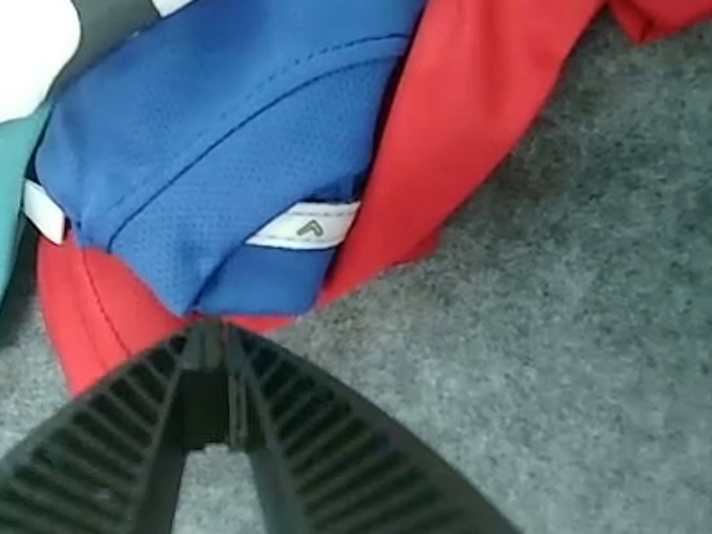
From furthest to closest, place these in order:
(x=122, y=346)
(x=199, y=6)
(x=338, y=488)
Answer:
(x=122, y=346), (x=199, y=6), (x=338, y=488)

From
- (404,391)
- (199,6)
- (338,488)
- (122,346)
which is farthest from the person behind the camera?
(404,391)

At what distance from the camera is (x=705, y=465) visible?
20.2 centimetres

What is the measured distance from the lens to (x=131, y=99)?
15.4cm

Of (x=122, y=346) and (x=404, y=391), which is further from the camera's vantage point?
(x=404, y=391)

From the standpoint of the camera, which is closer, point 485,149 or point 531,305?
point 485,149

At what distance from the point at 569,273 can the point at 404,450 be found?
108mm

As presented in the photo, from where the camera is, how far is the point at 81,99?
0.155 meters

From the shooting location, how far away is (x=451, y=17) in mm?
157

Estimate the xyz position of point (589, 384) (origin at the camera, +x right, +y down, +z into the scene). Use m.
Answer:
(0.054, 0.027, 0.199)

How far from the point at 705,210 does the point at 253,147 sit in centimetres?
10.6

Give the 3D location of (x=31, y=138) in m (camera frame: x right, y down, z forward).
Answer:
(-0.069, -0.027, 0.165)

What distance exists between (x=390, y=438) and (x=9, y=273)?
0.138m

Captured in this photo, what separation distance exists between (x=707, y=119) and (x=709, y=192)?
0.017 m

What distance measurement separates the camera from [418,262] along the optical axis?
7.75 inches

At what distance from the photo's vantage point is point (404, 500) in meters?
0.092

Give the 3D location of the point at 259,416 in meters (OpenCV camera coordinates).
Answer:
(-0.013, 0.019, 0.106)

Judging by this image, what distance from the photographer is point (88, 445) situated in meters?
0.098

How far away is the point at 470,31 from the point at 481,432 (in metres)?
0.097

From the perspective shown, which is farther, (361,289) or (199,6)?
(361,289)

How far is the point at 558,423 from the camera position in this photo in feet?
0.660

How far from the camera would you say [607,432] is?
0.201 meters

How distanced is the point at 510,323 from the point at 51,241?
11.1cm
